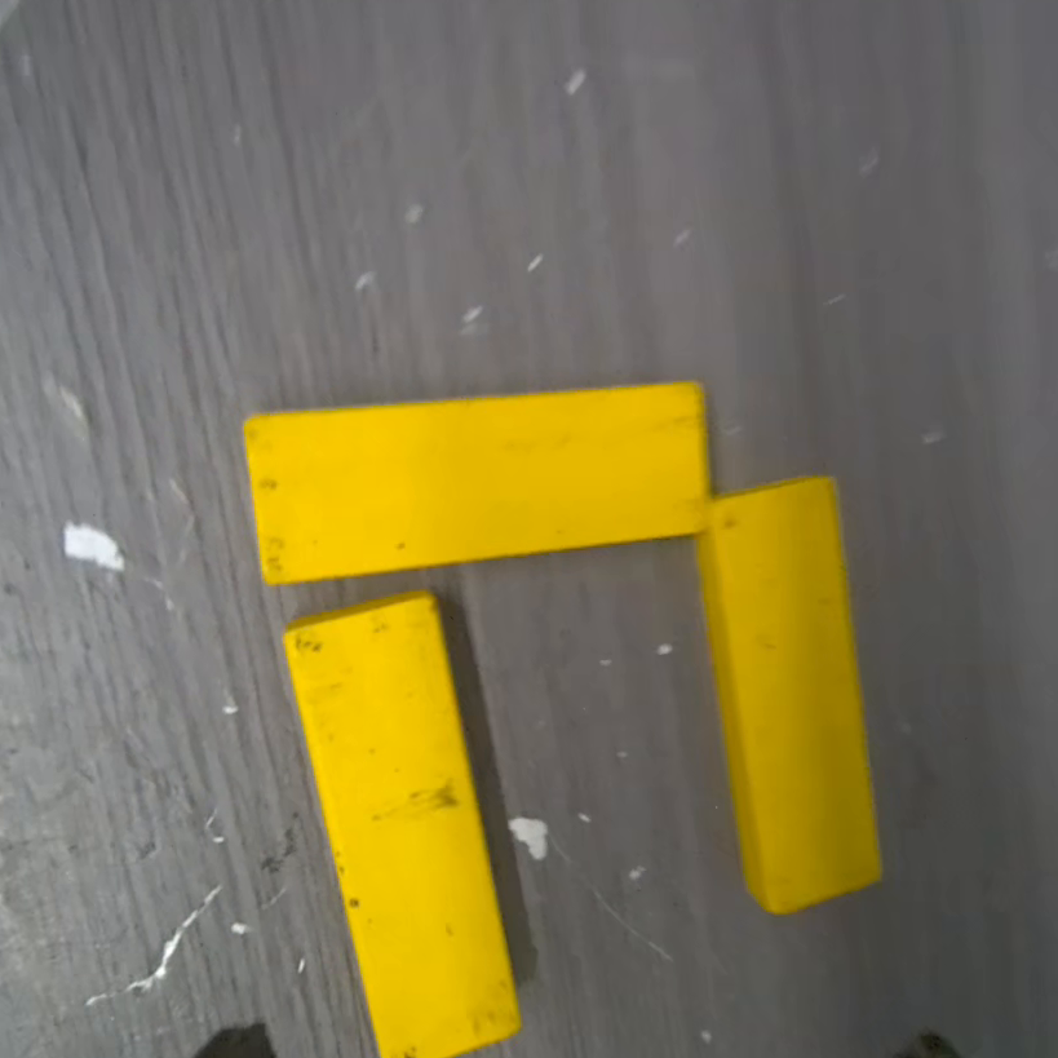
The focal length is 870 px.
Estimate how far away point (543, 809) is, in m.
0.184
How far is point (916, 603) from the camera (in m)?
0.202
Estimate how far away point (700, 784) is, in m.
0.193
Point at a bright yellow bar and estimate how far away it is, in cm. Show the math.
Pixel: (389, 487)
Endpoints: (253, 501), (706, 458)
Span in pixels = √((706 − 253)² + (501 − 458)²) = 455 px
Actual span ≈ 8.2 cm
Distance from the camera = focal length × actual span ÷ span in pixels = 870 × 8.2 ÷ 455 = 15.7 cm
